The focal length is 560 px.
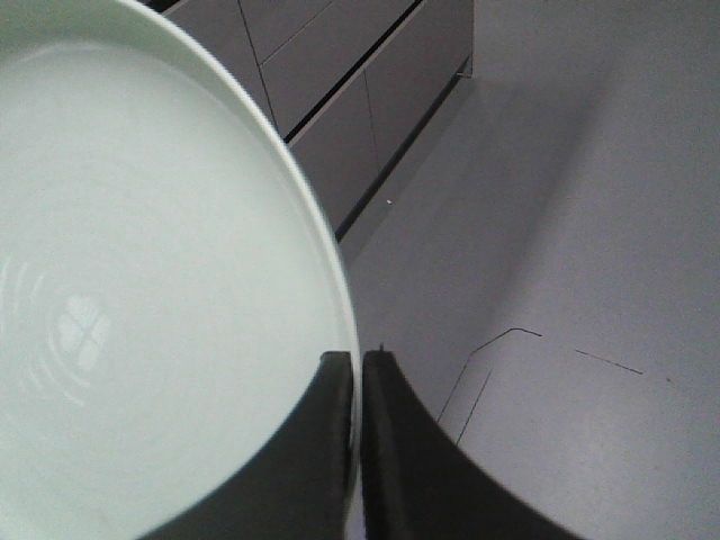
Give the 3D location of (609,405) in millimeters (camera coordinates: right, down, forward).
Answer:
(557, 341, 1238)

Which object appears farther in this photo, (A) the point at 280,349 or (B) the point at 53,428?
(B) the point at 53,428

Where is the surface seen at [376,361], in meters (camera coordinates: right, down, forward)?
(0.004, 0.022, 0.110)

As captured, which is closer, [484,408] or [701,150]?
[484,408]

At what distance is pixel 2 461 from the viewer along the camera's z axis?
0.176 metres

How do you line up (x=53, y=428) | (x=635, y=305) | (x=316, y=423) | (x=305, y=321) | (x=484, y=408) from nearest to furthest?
1. (x=316, y=423)
2. (x=305, y=321)
3. (x=53, y=428)
4. (x=484, y=408)
5. (x=635, y=305)

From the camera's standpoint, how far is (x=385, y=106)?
1641 mm

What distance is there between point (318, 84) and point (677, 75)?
144.5 centimetres

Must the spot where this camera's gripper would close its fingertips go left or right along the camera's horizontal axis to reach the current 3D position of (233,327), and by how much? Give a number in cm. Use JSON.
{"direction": "left", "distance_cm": 3.3}

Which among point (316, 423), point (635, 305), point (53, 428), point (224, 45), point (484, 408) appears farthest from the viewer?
point (635, 305)

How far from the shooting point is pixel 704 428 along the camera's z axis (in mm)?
1174

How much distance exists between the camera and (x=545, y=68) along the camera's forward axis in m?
2.176

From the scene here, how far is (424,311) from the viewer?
1486 mm

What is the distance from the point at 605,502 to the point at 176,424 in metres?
1.184

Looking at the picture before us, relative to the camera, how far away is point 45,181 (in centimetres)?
15.8

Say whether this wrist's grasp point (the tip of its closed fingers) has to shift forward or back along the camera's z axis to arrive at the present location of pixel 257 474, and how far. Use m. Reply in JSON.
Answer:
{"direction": "back", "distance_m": 0.048}

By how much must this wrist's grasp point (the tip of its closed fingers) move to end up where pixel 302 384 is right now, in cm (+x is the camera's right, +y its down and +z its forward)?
(-1.5, 0.4, 2.3)

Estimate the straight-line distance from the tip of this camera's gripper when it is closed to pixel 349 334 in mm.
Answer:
20

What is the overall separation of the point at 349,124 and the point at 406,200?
1.304 feet

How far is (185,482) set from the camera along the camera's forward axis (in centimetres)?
15.8

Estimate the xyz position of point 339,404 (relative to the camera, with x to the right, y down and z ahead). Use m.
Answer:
(-0.003, 0.025, 0.092)

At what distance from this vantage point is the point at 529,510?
6.4 cm

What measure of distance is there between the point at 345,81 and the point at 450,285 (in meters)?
0.612

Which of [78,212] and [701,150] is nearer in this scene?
[78,212]

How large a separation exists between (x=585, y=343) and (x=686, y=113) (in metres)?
1.018

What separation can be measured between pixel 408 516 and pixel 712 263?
5.445ft

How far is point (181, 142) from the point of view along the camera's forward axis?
14.4cm
